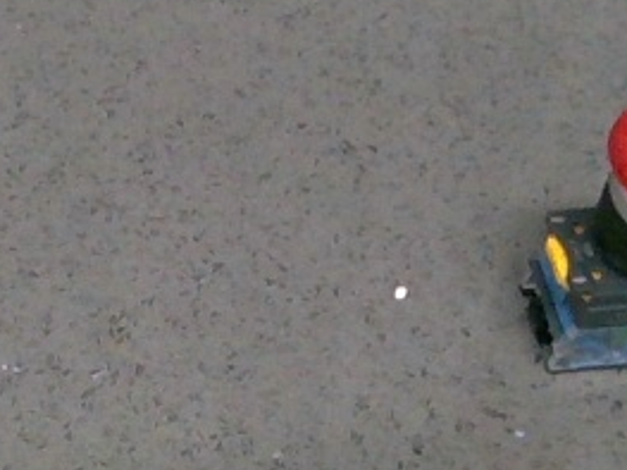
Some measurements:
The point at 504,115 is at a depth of 32.5 cm.
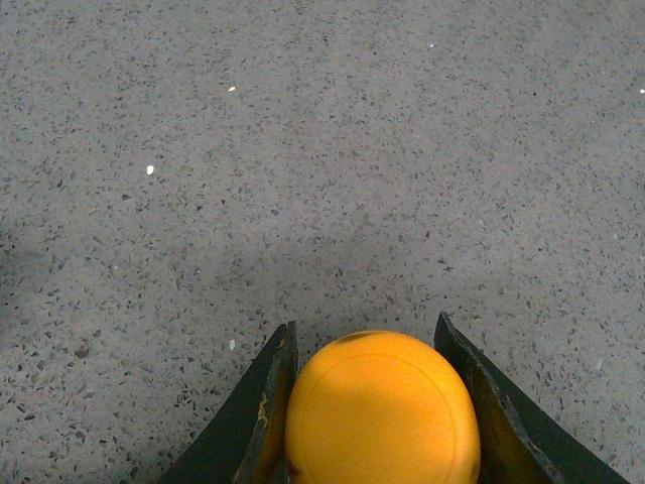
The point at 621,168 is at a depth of 21.4 cm.
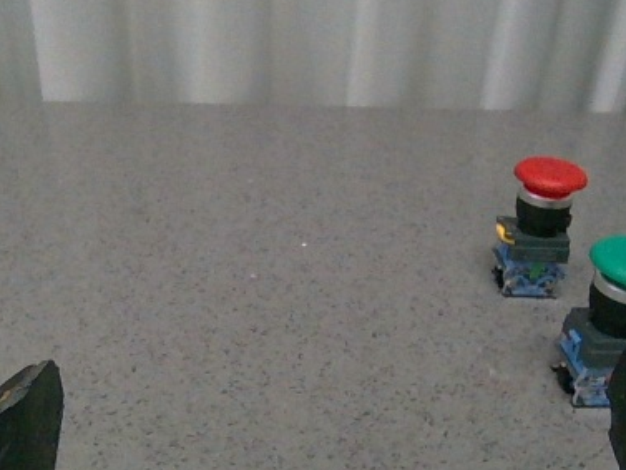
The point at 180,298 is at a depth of 37.6 cm.
